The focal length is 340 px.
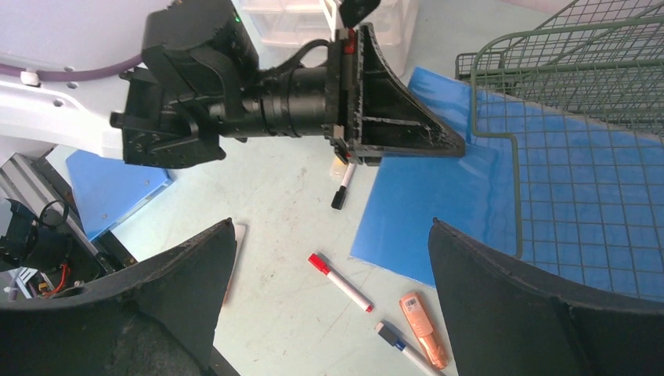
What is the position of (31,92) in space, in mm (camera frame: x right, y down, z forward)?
(-220, -70, 243)

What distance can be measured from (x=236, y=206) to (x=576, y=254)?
0.439m

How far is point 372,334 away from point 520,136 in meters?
0.283

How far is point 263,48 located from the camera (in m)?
0.655

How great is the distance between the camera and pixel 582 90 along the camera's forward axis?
1.533 ft

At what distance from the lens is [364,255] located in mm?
248

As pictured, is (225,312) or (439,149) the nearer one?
(439,149)

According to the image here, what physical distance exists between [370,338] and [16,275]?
0.611m

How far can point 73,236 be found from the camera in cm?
57.2

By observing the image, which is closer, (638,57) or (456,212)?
(456,212)

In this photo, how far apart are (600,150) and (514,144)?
0.179 ft

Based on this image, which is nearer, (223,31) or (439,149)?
(223,31)

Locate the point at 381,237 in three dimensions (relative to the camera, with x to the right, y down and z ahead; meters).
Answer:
(0.035, 0.037, 0.250)

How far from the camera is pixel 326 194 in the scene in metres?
0.498

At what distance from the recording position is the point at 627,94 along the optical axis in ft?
1.477

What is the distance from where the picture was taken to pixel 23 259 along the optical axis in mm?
495

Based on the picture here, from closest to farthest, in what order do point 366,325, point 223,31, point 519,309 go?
point 519,309
point 223,31
point 366,325

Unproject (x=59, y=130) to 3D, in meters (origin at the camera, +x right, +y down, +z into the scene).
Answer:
(-0.215, -0.045, 0.260)

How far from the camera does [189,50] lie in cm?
20.7

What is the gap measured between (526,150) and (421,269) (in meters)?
0.114

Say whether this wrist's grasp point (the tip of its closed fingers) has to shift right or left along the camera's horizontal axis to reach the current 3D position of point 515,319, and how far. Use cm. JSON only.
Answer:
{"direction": "right", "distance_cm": 4.4}

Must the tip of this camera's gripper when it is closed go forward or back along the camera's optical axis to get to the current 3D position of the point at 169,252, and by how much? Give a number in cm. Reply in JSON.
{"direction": "back", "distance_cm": 4.6}

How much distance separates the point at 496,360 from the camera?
88 millimetres

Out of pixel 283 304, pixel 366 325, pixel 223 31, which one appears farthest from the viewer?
pixel 283 304

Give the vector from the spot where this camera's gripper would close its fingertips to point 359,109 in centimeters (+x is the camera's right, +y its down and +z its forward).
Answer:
(2.0, -7.4, 9.4)

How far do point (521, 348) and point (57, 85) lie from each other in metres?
0.322

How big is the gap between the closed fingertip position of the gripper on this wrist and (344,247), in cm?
31.7
